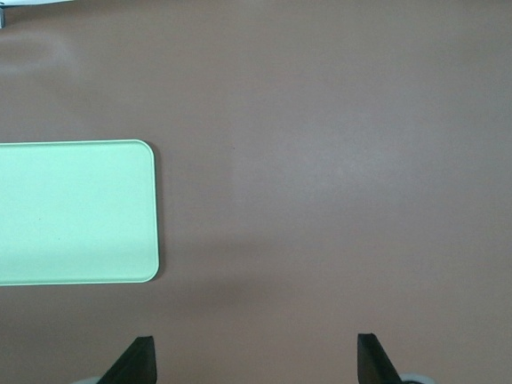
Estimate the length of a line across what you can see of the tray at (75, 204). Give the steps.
Actual size ≈ 26.4 cm
Edge pixels: (72, 142), (76, 282)
Apparent size = √((76 - 72)² + (282 - 142)²) = 140 px
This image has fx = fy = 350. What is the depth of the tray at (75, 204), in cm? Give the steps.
Distance from the camera = focal length · actual size / apparent size = 350 · 26.4 / 140 = 66.0 cm
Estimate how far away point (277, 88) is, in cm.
62.7
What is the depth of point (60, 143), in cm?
63.2
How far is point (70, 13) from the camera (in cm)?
62.3
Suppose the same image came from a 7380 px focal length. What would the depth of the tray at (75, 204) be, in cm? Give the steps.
Distance from the camera = focal length · actual size / apparent size = 7380 · 26.4 / 140 = 1391.7 cm
